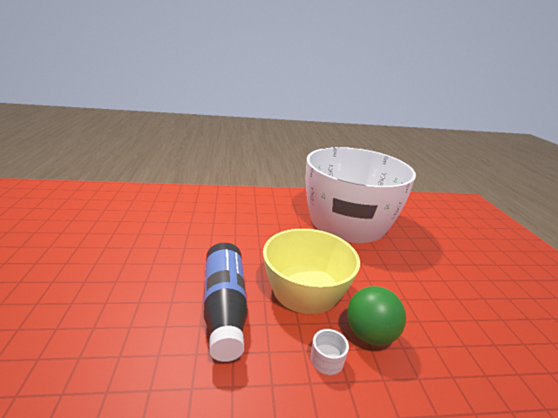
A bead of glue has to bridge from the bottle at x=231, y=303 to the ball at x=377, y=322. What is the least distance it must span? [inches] 3.9
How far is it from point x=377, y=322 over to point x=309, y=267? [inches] 5.4
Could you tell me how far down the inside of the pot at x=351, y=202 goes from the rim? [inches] 3.9
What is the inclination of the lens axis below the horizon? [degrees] 28
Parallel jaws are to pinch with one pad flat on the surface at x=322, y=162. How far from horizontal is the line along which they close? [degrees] 4
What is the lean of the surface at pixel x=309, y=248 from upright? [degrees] 16
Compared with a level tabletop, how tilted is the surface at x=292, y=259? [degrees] 71
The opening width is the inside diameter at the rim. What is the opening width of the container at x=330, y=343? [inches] 1.1
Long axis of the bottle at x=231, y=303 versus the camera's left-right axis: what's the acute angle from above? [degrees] 81
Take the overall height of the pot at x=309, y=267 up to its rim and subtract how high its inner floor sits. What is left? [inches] 1.8
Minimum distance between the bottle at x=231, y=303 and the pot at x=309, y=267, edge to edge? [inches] 1.0
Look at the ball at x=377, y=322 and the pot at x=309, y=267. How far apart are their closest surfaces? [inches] 0.4
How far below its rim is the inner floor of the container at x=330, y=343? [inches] 0.7
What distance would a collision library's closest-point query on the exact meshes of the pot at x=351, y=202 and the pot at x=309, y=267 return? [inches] 2.4
